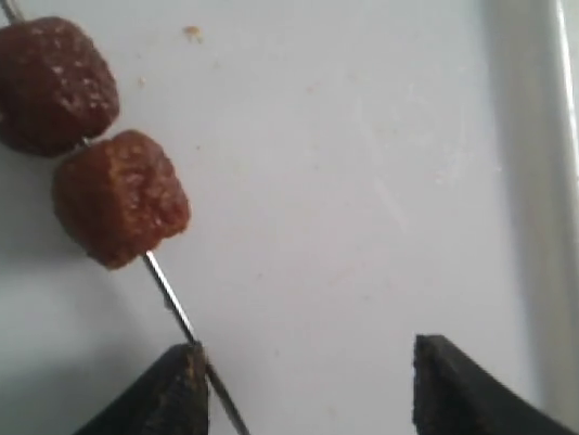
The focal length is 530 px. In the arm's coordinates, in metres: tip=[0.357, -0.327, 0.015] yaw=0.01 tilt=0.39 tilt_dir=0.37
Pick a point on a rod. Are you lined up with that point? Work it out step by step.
Rod: pixel (174, 307)
Going straight down, the gripper lands at: (272, 336)
Gap right in the picture ≈ -0.025 m
Gap up in the picture ≈ 0.011 m
Picture right, in the arm's axes = (cos(yaw), sin(yaw)) = (cos(0.01), sin(0.01)) = (1.000, 0.010)
Picture up, in the arm's axes = (-sin(yaw), cos(yaw)) = (-0.010, 1.000)
Move = gap right × picture right + gap up × picture up = -0.025 × (1.000, 0.010) + 0.011 × (-0.010, 1.000) = (-0.025, 0.011) m
New position = tip + move = (0.357, -0.327) + (-0.025, 0.011) = (0.332, -0.316) m
Distance to move = √((-0.025)² + 0.011²) = 0.027 m
Lined up (within 0.02 m)? 0.027 ≥ 0.02, so no
